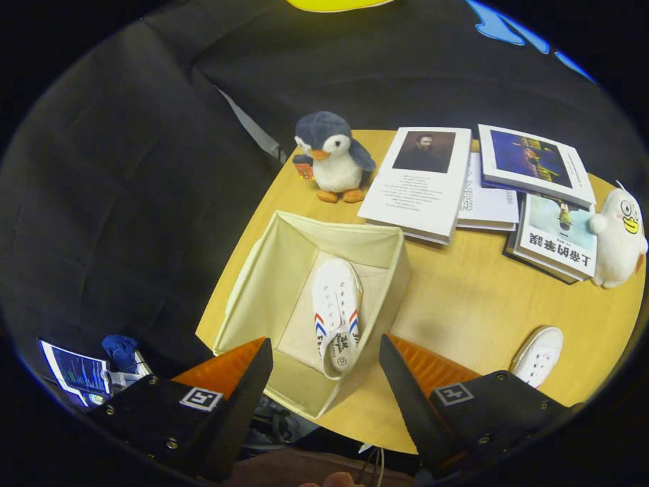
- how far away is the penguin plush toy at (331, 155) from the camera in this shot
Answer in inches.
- 15.1 in
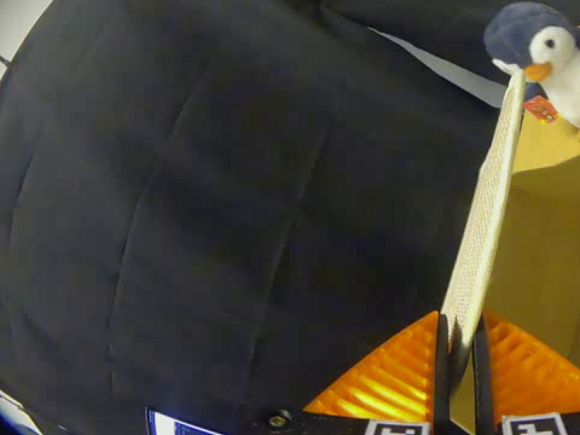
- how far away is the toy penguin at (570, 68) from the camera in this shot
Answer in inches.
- 12.4 in
